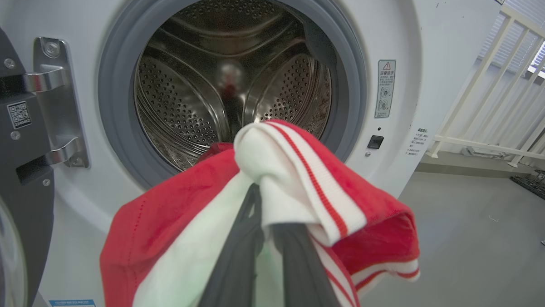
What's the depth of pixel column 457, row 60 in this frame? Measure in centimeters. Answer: Roughly 27.6 cm.
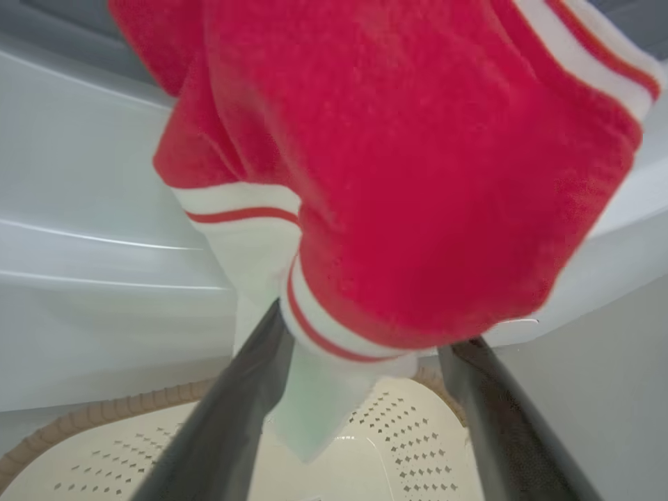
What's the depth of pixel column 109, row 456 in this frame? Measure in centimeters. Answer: Roughly 21.5 cm.
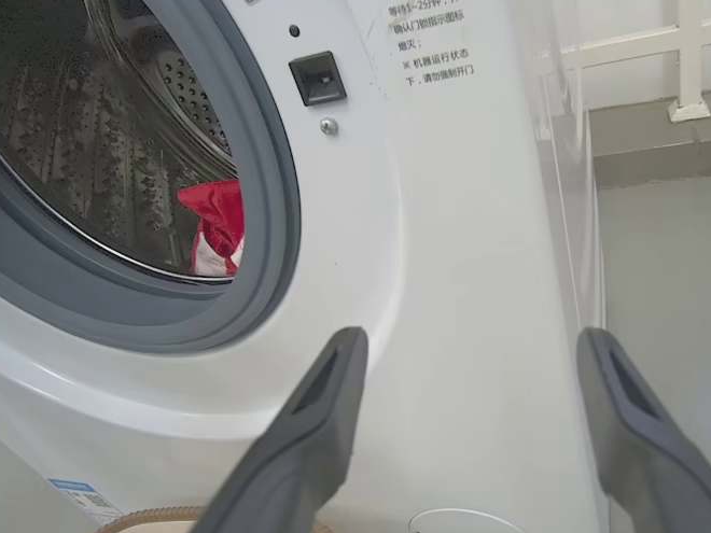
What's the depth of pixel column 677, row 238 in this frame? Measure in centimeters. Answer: Roughly 70.8 cm.
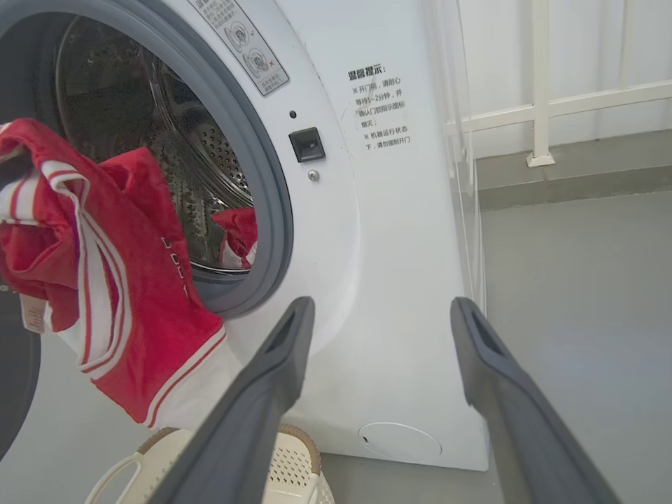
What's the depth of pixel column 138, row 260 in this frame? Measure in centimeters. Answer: Roughly 30.9 cm.
